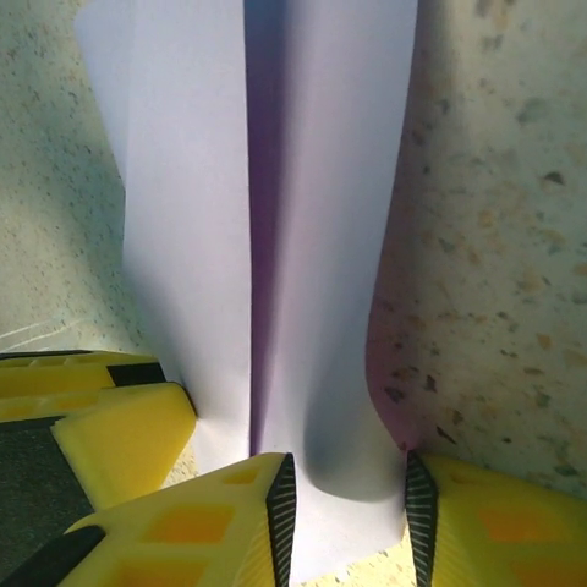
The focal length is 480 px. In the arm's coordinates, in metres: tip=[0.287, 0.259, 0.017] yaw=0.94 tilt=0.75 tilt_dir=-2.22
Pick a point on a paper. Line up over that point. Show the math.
Paper: pixel (322, 94)
Where the gripper would land: (373, 457)
Gap right in the picture ≈ -0.012 m
Gap up in the picture ≈ 0.068 m
Picture right, in the arm's axes = (cos(yaw), sin(yaw)) = (cos(0.94), sin(0.94)) = (0.590, 0.808)
Picture up, in the arm's axes = (-sin(yaw), cos(yaw)) = (-0.808, 0.590)
Move = gap right × picture right + gap up × picture up = -0.012 × (0.590, 0.808) + 0.068 × (-0.808, 0.590) = (-0.062, 0.030) m
Goal = tip + move = (0.287, 0.259) + (-0.062, 0.030) = (0.225, 0.289) m
Distance to move = √((-0.062)² + 0.030²) = 0.069 m
Lined up before moving (within 0.02 m)? 0.069 ≥ 0.02, so no
